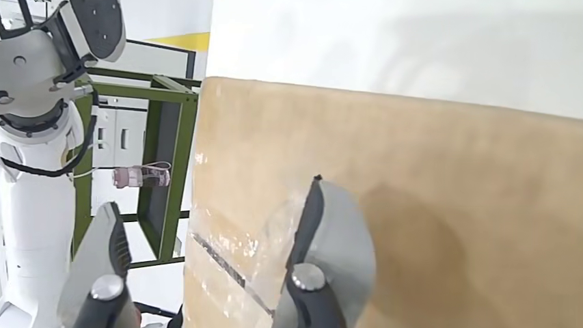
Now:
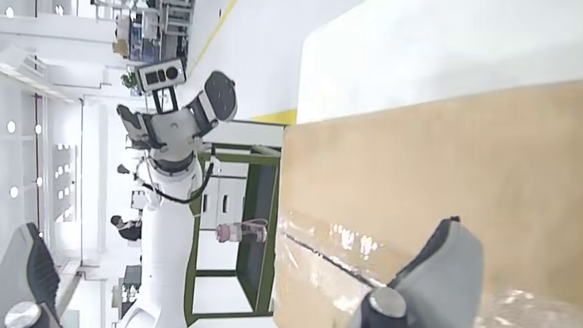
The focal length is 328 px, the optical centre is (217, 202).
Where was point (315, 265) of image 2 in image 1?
[239, 301]
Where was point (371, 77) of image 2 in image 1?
[311, 7]
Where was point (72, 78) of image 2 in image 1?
out of view
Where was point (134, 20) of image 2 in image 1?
out of view
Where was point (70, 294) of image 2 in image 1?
out of view
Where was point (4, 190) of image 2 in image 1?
out of view
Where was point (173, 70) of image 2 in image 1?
out of view
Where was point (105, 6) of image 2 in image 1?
out of view
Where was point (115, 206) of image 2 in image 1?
out of view
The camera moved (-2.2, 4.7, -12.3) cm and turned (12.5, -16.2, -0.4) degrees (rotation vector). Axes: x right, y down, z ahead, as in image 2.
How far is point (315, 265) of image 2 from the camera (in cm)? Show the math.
Same point in image 1: (239, 301)
Lens distortion: small
Corrected for the turn = (239, 301) rotated by (-12.5, 16.2, 0.4) degrees = (343, 397)
Parallax in y = 397 − 265 = 132 px
Pixels from centre = 397 − 202 = 195 px
Depth = (focal length × move down − pixels from centre × move ahead) ÷ parallax = (328 × 4.7 − 195 × (-12.3)) ÷ 132 = (1541.6 − (-2398.5)) ÷ 132 = 3940.1 ÷ 132 = 29.8 cm
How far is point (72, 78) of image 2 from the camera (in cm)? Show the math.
Same point in image 1: out of view, so can't triangulate
Depth ≈ 668.3 cm
